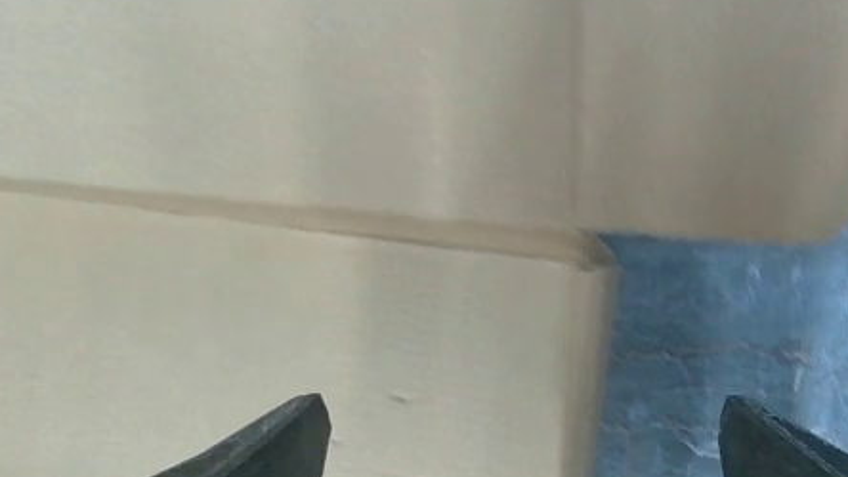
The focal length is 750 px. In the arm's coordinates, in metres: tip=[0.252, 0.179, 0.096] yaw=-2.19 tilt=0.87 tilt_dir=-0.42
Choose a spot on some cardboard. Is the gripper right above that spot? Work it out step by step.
Cardboard: pixel (117, 336)
Where the gripper would land: (587, 369)
Gap right in the picture ≈ -0.172 m
Gap up in the picture ≈ 0.009 m
Picture right, in the arm's axes = (cos(yaw), sin(yaw)) = (cos(-2.19), sin(-2.19)) = (-0.580, -0.814)
Picture up, in the arm's axes = (-sin(yaw), cos(yaw)) = (0.814, -0.580)
Move = gap right × picture right + gap up × picture up = -0.172 × (-0.580, -0.814) + 0.009 × (0.814, -0.580) = (0.107, 0.135) m
Target = tip + move = (0.252, 0.179) + (0.107, 0.135) = (0.359, 0.314) m
Length of the move = √(0.107² + 0.135²) = 0.172 m
Lined up (within 0.02 m)? 0.172 ≥ 0.02, so no
